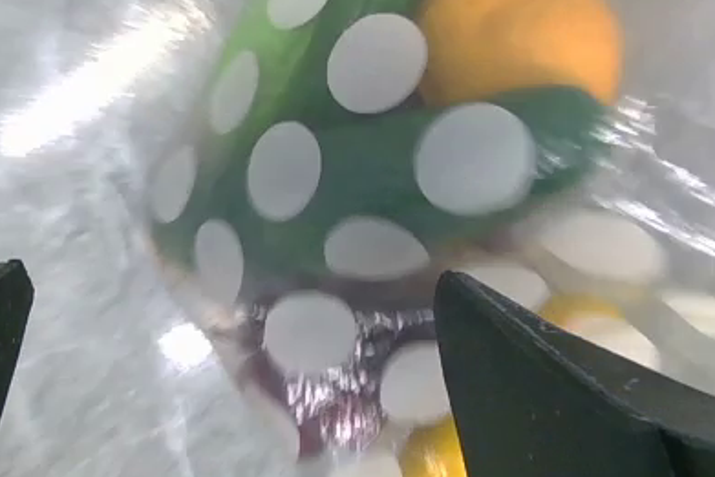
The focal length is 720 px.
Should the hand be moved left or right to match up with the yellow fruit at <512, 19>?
Right
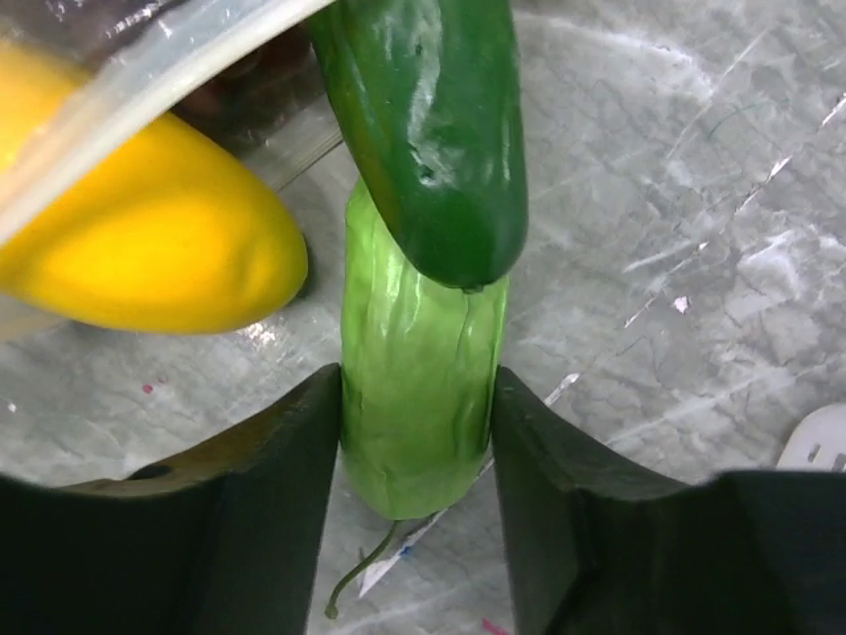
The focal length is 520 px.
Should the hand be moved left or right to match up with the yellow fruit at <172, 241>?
Left
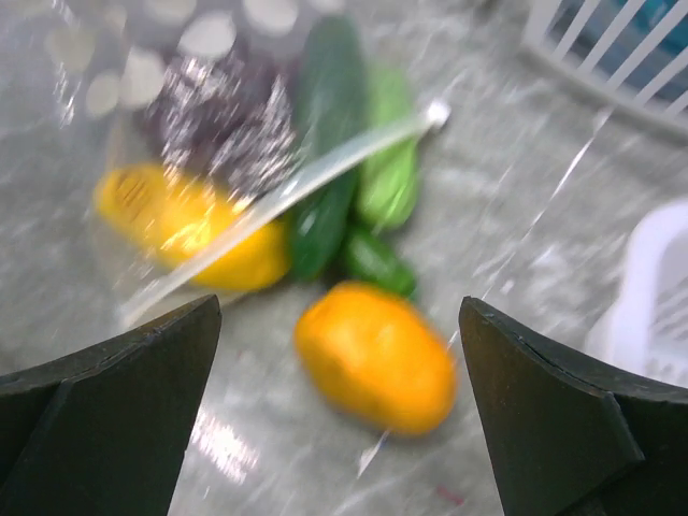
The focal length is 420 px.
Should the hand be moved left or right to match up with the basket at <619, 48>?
Right
